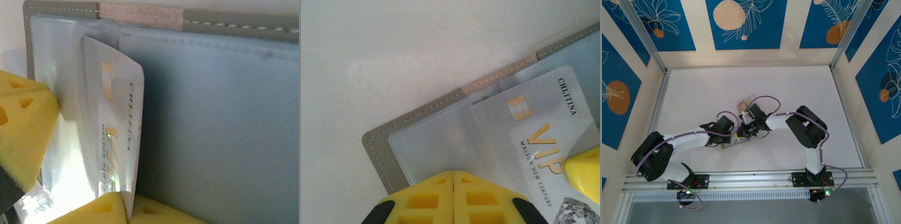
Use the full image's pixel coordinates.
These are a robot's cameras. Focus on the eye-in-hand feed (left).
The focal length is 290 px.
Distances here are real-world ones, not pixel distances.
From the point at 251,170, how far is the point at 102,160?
5.9 centimetres

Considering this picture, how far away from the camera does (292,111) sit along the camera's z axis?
59 mm

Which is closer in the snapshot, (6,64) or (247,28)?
(247,28)

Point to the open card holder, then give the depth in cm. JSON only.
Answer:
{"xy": [244, 134], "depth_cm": 6.7}

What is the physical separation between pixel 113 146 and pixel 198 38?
0.151 feet

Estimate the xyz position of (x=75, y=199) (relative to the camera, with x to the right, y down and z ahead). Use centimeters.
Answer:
(-3.9, 4.7, 15.0)

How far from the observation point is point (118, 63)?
0.085 m

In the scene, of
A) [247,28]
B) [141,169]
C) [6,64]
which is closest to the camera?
[247,28]

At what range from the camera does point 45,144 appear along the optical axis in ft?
0.399

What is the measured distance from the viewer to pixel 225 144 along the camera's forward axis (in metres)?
0.071

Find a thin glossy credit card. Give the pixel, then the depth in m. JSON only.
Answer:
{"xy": [119, 127], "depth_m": 0.091}

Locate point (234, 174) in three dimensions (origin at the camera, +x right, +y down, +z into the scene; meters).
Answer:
(0.020, 0.015, 0.071)

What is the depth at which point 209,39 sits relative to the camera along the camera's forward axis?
0.225 ft

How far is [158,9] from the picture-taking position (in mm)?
82

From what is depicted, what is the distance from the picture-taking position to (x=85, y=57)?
106mm

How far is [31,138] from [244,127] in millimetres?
80

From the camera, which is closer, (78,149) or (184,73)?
(184,73)

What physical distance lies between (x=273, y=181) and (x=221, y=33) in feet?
0.116

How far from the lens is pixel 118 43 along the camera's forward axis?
93 mm
